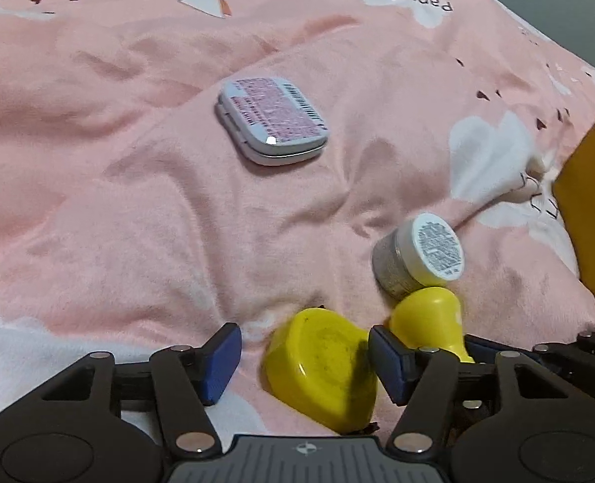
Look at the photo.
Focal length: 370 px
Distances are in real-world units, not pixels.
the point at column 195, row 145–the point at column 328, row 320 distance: 0.102m
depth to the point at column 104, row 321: 0.107m
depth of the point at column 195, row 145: 0.169m
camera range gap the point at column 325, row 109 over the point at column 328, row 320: 0.065m
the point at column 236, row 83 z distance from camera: 0.189m
